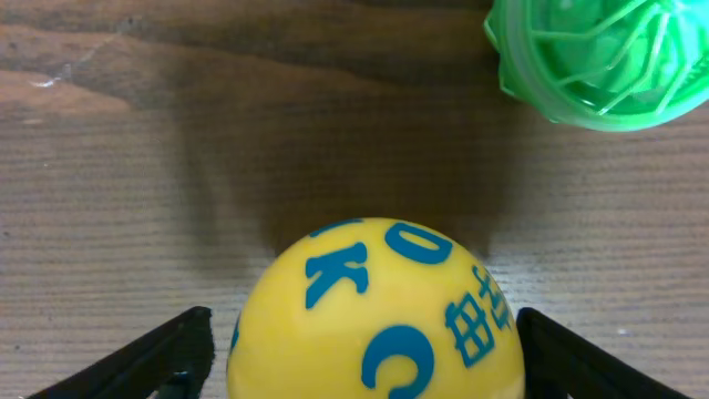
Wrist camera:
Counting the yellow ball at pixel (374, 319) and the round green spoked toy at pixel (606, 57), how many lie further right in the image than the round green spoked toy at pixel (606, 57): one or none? none
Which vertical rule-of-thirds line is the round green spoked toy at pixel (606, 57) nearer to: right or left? right
